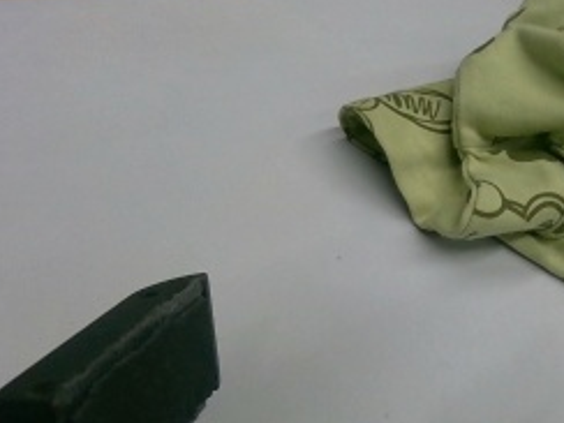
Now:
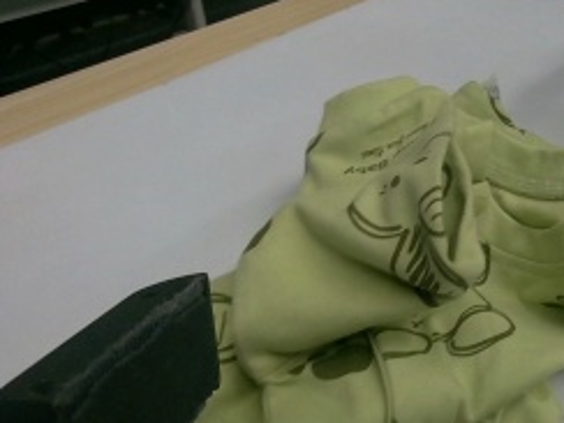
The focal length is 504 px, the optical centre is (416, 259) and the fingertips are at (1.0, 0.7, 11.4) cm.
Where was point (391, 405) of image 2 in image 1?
out of view
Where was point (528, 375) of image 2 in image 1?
out of view
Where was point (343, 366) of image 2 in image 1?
[535, 155]
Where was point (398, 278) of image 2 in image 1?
out of view
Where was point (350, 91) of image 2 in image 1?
out of view
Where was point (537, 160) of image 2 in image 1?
out of view
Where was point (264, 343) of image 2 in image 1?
[480, 115]
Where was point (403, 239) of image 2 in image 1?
out of view
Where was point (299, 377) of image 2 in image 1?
[495, 157]
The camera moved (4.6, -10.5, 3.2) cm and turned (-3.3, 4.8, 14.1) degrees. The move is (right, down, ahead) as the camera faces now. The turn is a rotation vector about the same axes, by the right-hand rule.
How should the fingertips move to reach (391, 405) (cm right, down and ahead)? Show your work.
Match in image 1: out of view, so can't triangulate
Depth ~ 17.1 cm
Right of the camera = (x - centre x) * depth / focal length = (391 - 416) * 17.1 / 504 = -0.8 cm
Down from the camera = (y - centre y) * depth / focal length = (405 - 259) * 17.1 / 504 = 5.0 cm
Offset = (right, down, depth) - fingertips = (-0.8, 5.0, 17.1) - (1.0, 0.7, 11.4) = (-1.8, 4.3, 5.7) cm
Between the fingers? no
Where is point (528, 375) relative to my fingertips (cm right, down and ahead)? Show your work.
Match in image 1: out of view, so can't triangulate
Depth ~ 19.6 cm
Right of the camera = (x - centre x) * depth / focal length = (528 - 416) * 19.6 / 504 = 4.4 cm
Down from the camera = (y - centre y) * depth / focal length = (375 - 259) * 19.6 / 504 = 4.5 cm
Offset = (right, down, depth) - fingertips = (4.4, 4.5, 19.6) - (1.0, 0.7, 11.4) = (3.4, 3.8, 8.2) cm
Between the fingers? no
